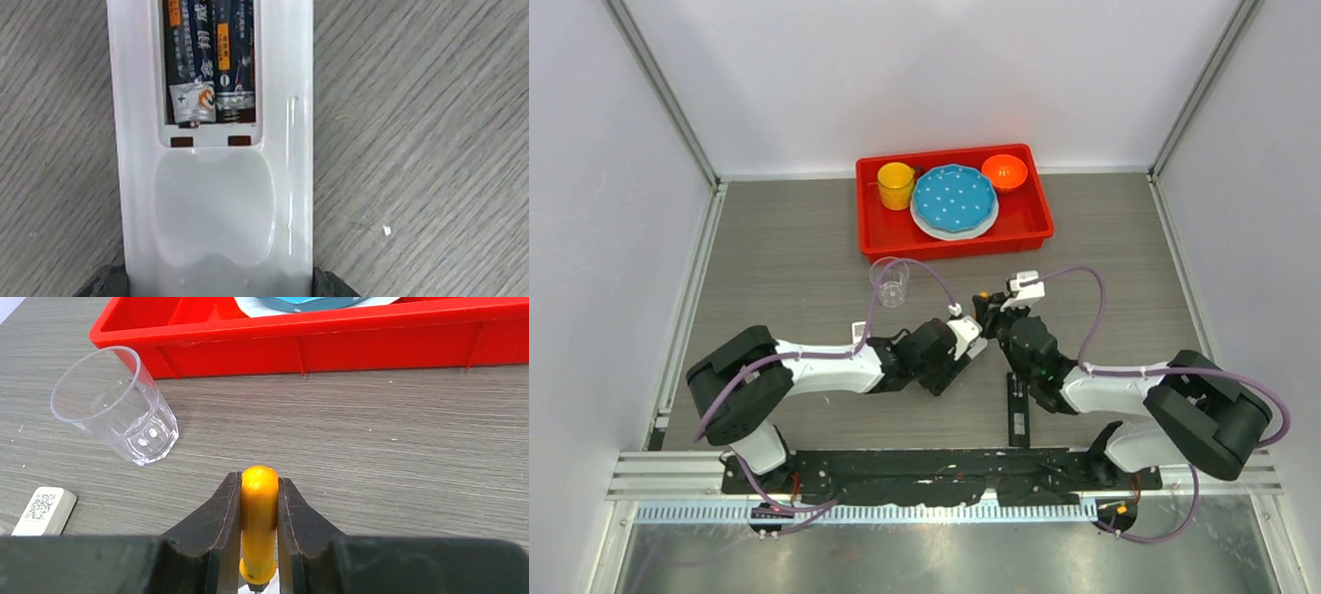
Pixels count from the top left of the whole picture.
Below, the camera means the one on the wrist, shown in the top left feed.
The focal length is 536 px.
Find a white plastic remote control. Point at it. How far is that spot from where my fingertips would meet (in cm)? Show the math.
Where the fingertips would meet: pixel (221, 285), depth ~ 14.9 cm
White plastic remote control: pixel (207, 219), depth ~ 12.8 cm
Ahead = object depth - fingertip depth = 12.8 - 14.9 = -2.1 cm
Right of the fingertips ~ -0.3 cm
Down from the fingertips ~ -1.8 cm
Distance = sqrt(ahead**2 + right**2 + down**2) = sqrt((-2.1)**2 + (-0.3)**2 + (-1.8)**2) = 2.8 cm
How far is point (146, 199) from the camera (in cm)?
12.8
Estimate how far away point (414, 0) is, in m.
0.138
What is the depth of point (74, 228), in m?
0.150
